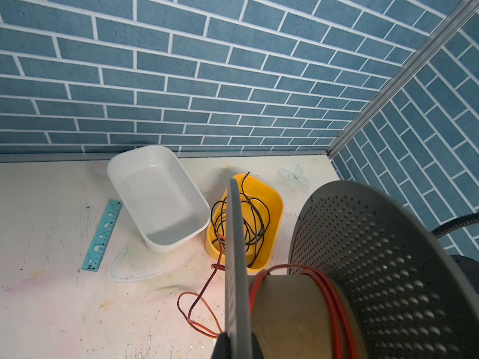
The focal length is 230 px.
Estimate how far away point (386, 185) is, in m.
0.810
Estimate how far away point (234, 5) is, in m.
0.423
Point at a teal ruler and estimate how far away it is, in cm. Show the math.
Pixel: (102, 233)
Edges: (89, 270), (115, 200)
Size in pixels = sqrt((115 - 89)**2 + (270 - 200)**2) = 75 px
Actual size ~ 15.6 cm
Distance from the camera = focal length * actual size / size in pixels = 230 * 15.6 / 75 = 47.8 cm
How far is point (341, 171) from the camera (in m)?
0.970
